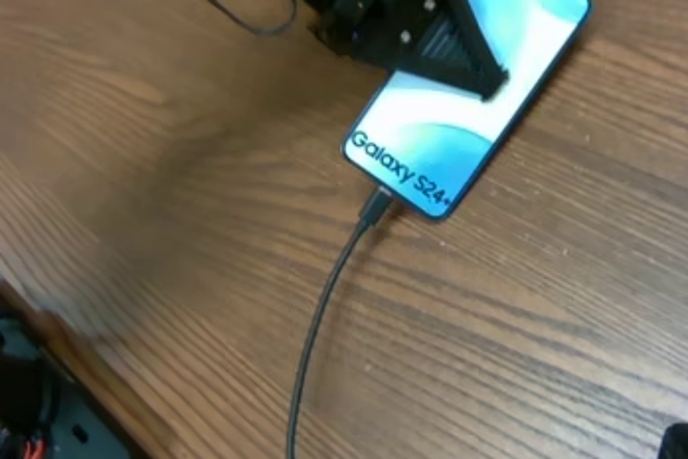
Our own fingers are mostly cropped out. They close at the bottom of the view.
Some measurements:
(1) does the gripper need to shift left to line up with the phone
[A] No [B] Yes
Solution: [A]
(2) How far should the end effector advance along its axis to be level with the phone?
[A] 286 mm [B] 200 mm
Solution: [A]
